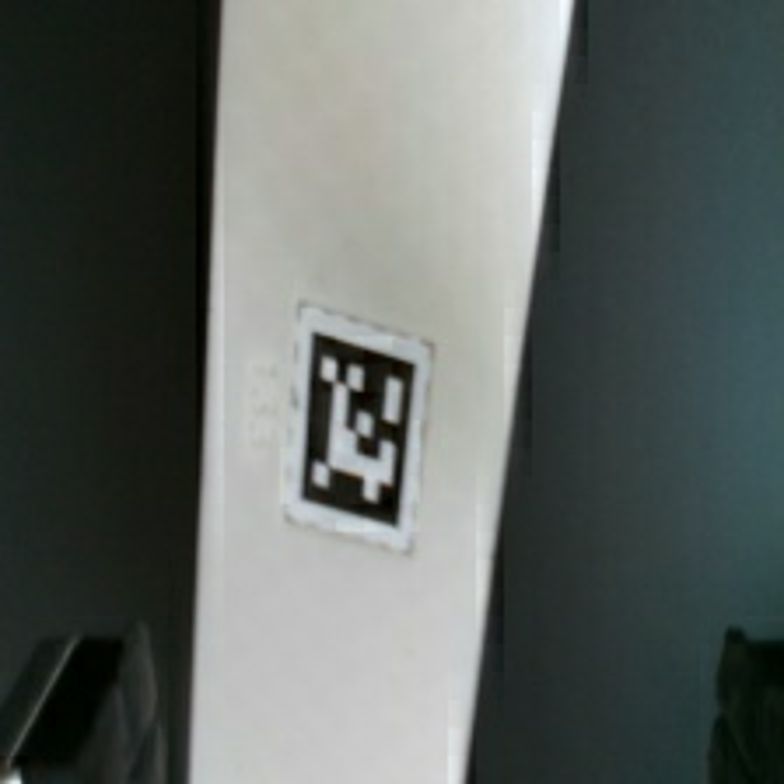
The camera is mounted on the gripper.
gripper aperture needed for the black-and-white square tag? Tell me briefly.
Answer:
roughly 0.024 m
